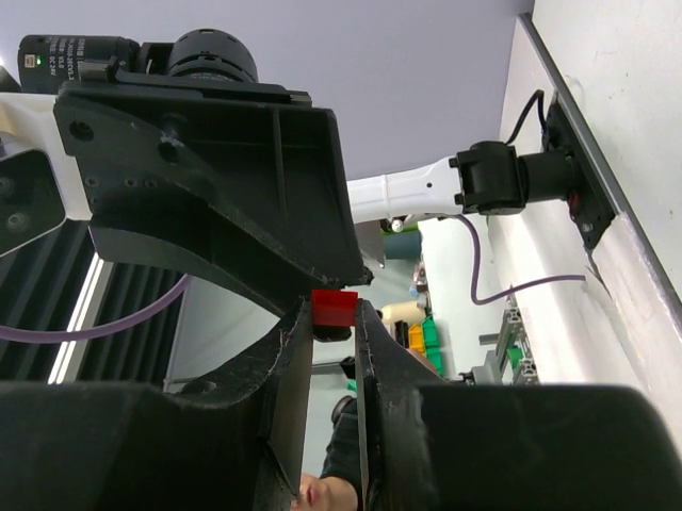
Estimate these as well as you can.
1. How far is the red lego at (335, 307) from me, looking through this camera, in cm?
13.9 centimeters.
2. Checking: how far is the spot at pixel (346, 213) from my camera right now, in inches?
5.8 inches.
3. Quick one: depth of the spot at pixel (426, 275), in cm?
272.9 centimeters.
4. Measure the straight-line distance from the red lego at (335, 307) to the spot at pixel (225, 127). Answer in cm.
8.2 centimeters.
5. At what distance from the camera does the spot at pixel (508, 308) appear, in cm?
97.4 centimeters.
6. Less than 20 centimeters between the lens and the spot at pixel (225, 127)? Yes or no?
Yes.
